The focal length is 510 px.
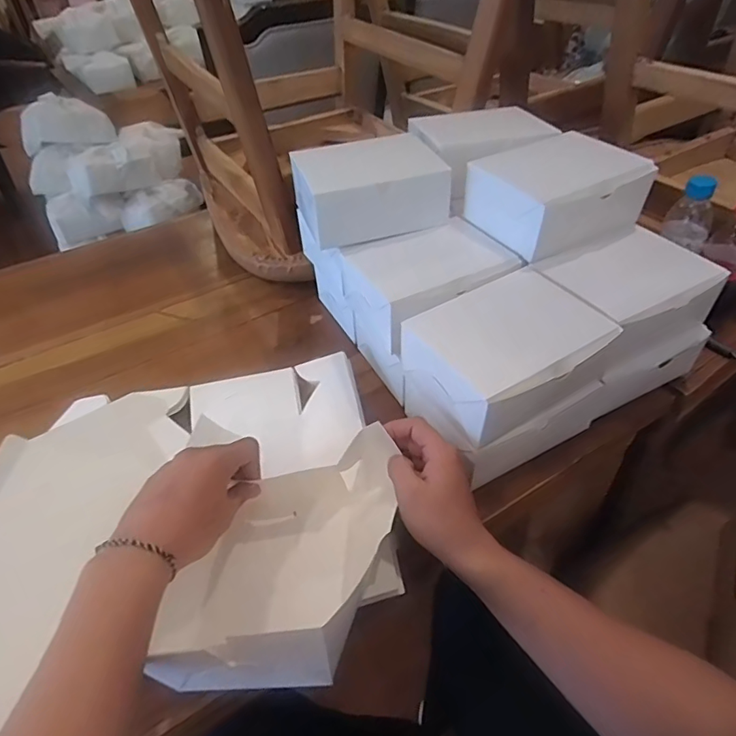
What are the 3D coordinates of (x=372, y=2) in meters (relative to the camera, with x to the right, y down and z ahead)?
(0.009, -0.729, 0.998)

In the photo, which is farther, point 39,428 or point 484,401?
point 39,428

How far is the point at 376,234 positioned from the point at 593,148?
0.907 feet

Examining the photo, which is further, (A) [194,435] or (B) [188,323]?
(B) [188,323]

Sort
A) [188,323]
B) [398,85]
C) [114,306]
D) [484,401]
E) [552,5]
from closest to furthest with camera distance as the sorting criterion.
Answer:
[484,401]
[188,323]
[114,306]
[398,85]
[552,5]

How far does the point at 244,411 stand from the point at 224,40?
0.392 metres

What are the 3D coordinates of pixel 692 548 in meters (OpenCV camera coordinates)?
(0.470, 0.262, 0.733)

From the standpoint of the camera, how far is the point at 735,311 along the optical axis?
26.13 inches

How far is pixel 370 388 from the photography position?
0.621m

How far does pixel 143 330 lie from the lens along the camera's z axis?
2.346 feet

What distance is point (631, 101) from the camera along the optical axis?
0.721 meters

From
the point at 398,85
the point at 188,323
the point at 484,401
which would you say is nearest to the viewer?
the point at 484,401

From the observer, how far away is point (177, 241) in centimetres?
90.8

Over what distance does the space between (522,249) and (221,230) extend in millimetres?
497

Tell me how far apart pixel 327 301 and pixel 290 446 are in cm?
25.0

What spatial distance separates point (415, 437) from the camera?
1.478 ft

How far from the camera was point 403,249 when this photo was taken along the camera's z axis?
603mm

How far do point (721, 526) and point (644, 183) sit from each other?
20.41 inches

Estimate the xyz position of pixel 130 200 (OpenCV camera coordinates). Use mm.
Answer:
(-596, -422, 1278)

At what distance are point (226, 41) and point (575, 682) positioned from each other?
661 mm

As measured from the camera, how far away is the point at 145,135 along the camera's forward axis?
1350 millimetres

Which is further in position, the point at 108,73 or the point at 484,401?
the point at 108,73

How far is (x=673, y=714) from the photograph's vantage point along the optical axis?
1.145 ft
